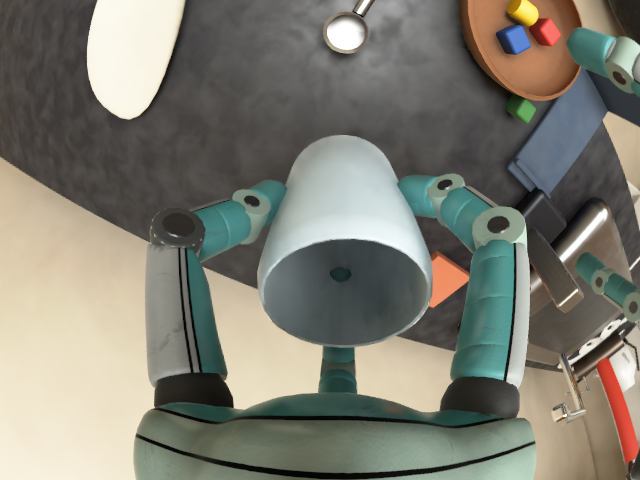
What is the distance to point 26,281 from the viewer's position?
40.8 cm

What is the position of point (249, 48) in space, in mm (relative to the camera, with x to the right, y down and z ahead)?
(-88, -240, 266)

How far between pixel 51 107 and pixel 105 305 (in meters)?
0.502

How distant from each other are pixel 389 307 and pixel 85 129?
550mm

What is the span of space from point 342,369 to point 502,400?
9.5 centimetres

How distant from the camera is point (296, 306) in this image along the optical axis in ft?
0.403

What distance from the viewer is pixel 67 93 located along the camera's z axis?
272mm

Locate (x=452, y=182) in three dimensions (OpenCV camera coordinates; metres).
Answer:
(0.052, -0.022, 0.094)

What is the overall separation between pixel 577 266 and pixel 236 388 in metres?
0.698

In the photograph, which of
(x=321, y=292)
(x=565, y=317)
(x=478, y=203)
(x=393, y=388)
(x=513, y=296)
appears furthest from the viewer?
(x=393, y=388)

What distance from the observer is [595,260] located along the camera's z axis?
0.362ft

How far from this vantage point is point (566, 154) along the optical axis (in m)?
0.294

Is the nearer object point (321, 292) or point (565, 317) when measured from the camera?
point (321, 292)

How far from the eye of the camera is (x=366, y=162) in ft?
0.382

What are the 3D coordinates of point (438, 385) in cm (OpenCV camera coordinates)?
(47.1, 57.8, 88.1)

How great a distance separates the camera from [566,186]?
0.340m

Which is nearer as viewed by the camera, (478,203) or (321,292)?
(478,203)

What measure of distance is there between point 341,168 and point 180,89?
13.07 inches

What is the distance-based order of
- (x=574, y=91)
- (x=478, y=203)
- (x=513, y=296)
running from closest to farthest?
(x=513, y=296)
(x=478, y=203)
(x=574, y=91)

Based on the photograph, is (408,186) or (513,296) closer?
(513,296)

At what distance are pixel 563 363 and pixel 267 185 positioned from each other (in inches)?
45.84

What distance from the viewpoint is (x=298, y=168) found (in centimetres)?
13.0

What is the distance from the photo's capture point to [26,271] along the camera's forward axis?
1.383ft
